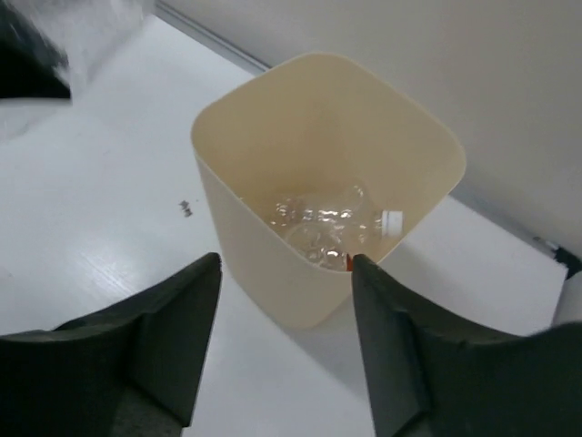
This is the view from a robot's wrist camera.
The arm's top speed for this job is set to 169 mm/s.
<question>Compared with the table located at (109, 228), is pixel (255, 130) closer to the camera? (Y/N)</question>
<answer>Y</answer>
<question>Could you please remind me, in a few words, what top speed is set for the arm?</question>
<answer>169 mm/s</answer>
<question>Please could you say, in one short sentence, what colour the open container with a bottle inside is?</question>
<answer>The container is cream.</answer>
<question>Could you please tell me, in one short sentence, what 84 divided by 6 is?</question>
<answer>84 divided by 6 is 14.</answer>
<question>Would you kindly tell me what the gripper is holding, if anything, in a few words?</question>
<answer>It isn't holding anything</answer>
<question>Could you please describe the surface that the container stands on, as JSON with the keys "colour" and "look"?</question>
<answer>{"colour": "white", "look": "flat and smooth"}</answer>
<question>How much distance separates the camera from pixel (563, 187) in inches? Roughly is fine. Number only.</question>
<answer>22</answer>
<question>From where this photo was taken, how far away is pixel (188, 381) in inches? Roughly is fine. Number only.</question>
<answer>4</answer>
